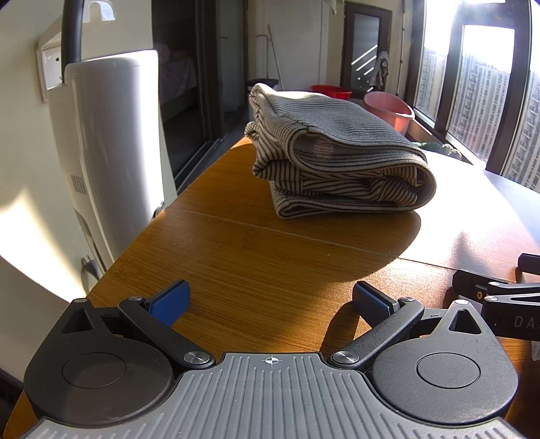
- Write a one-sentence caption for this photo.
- A folded striped cloth rests on a wooden table in a room with large windows.
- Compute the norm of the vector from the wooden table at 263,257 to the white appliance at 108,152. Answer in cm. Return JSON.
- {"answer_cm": 17.4}
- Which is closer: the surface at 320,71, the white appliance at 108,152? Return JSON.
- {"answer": "white appliance at 108,152"}
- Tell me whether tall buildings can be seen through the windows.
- Yes, they can.
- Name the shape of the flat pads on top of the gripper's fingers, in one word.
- Round
